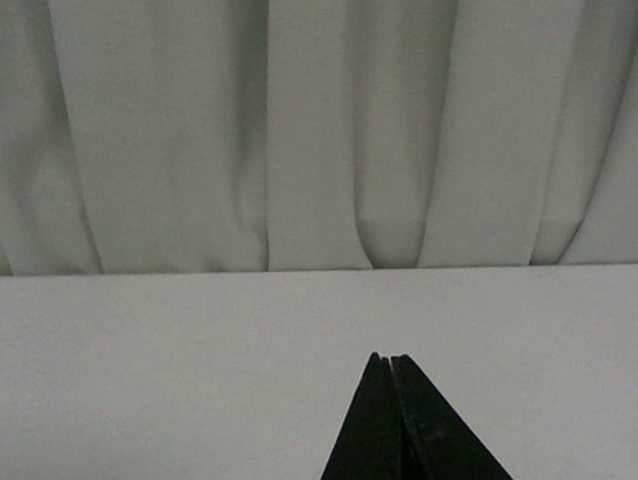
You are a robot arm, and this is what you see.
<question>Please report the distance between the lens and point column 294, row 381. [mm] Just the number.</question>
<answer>473</answer>
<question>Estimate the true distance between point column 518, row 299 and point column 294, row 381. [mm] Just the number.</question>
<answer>206</answer>
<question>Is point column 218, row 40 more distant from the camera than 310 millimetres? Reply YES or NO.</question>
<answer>YES</answer>
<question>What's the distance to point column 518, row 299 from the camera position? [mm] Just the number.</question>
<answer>549</answer>
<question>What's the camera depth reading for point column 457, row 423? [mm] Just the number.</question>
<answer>84</answer>
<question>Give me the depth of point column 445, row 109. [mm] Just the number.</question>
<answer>469</answer>
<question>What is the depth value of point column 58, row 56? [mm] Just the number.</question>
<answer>432</answer>
